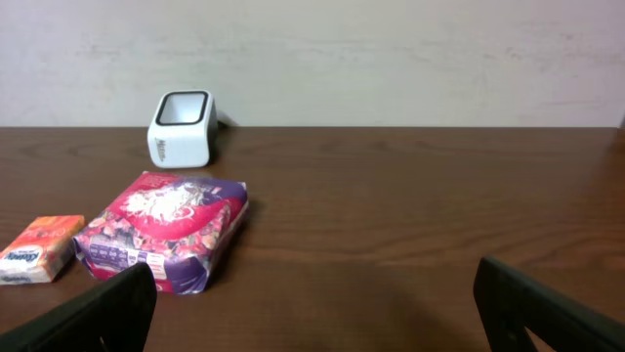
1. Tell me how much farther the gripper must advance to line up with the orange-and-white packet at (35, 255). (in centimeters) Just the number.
16.1
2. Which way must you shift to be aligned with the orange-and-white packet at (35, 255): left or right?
left
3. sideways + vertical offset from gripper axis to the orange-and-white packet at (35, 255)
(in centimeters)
left by 25.6, down by 11.9
